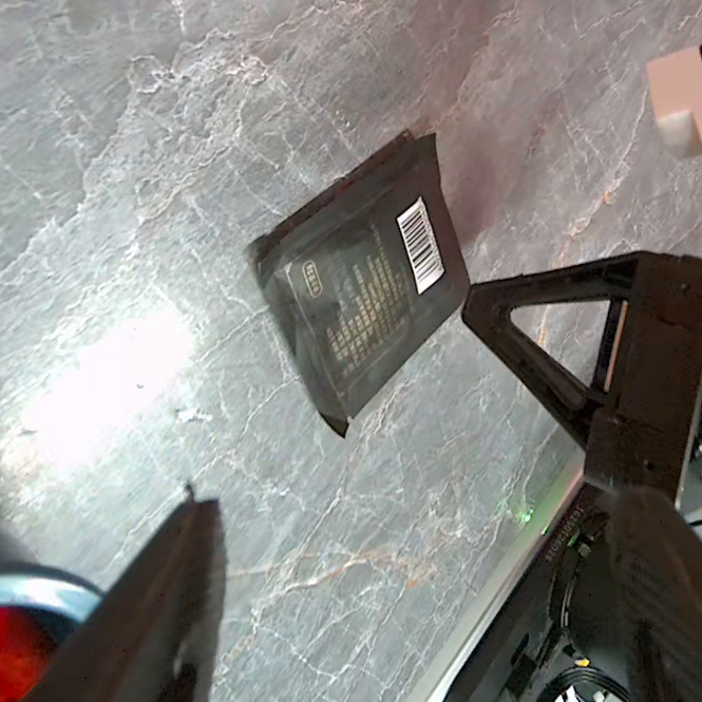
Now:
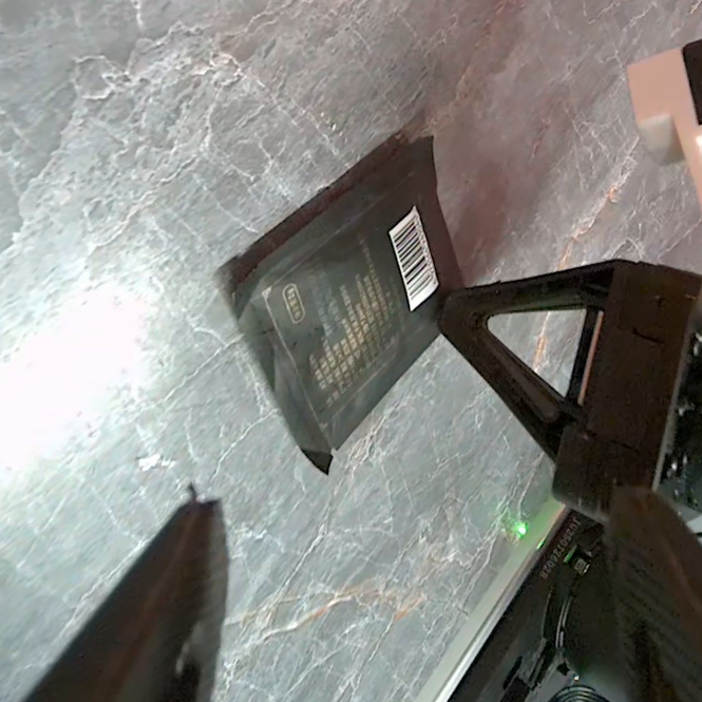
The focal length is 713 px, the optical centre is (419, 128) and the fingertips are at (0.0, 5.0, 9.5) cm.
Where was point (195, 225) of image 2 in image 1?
[228, 205]
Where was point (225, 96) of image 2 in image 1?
[253, 93]
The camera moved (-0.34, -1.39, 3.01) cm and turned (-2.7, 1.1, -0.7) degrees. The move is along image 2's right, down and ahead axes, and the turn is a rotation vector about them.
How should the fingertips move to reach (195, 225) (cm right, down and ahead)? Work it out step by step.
In image 1: (228, 205)
Lens distortion: small
Corrected for the turn = (228, 205) rotated by (2.7, -1.1, 0.7) degrees = (213, 169)
Parallax in y = 169 - 225 = -56 px
Pixels from centre = 169 - 128 = 41 px
Depth = (focal length * move down - pixels from centre * move ahead) / parallax = (713 * (-1.39) - 41 * 3.01) / (-56) = (-991.07 - 123.41) / (-56) = -1114.48 / (-56) = 19.9 cm
Right of the camera ≈ -6.2 cm
Down from the camera ≈ 2.5 cm
Offset = (right, down, depth) - fingertips = (-6.2, 2.5, 19.9) - (0.0, 5.0, 9.5) = (-6.2, -2.5, 10.4) cm
Between the fingers? no
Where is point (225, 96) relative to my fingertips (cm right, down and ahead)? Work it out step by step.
In image 1: (253, 93)
Lens distortion: small
Corrected for the turn = (253, 93) rotated by (2.7, -1.1, 0.7) degrees = (239, 57)
Parallax in y = 57 - 96 = -39 px
Pixels from centre = 57 - 128 = -71 px
Depth = (focal length * move down - pixels from centre * move ahead) / parallax = (713 * (-1.39) - (-71) * 3.01) / (-39) = (-991.07 - (-213.71)) / (-39) = -777.36 / (-39) = 19.9 cm
Right of the camera = (x - centre x) * depth / focal length = (225 - 419) * 19.9 / 713 = -5.4 cm
Down from the camera = (y - centre y) * depth / focal length = (96 - 128) * 19.9 / 713 = -0.9 cm
Offset = (right, down, depth) - fingertips = (-5.4, -0.9, 19.9) - (0.0, 5.0, 9.5) = (-5.4, -5.9, 10.4) cm
Between the fingers? no
